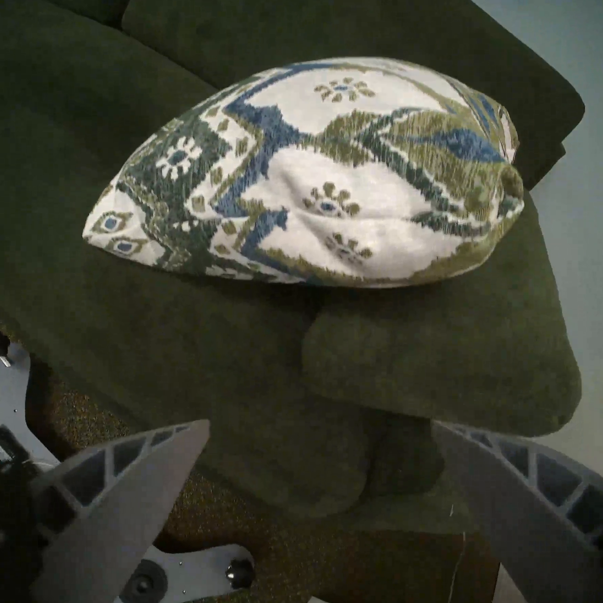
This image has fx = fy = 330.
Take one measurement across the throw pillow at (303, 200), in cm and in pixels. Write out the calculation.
True span ~ 17.5 cm
Opposite edges: (300, 282), (309, 62)
Span in the image = sqrt((309 - 300)**2 + (282 - 62)**2) = 220 px
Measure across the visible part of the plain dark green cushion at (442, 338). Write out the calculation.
True span ~ 28.5 cm
Opposite edges: (305, 375), (560, 307)
Span in the image = sqrt((560 - 305)**2 + (375 - 307)**2) = 264 px
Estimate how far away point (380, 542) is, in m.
0.941
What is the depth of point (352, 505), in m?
0.430
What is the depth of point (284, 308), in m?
0.456
